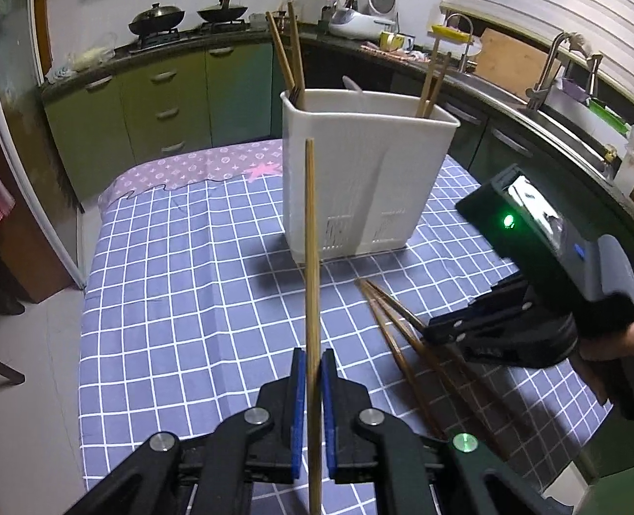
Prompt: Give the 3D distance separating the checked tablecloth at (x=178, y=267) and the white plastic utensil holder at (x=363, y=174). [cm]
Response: 20.3 cm.

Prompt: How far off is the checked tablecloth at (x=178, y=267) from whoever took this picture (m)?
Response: 0.288 m.

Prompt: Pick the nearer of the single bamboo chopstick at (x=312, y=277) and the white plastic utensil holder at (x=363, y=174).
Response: The single bamboo chopstick.

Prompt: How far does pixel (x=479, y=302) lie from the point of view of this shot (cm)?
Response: 22.4 cm.

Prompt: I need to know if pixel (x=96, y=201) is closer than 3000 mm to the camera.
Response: Yes.

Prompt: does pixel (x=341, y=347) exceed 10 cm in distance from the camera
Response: Yes.

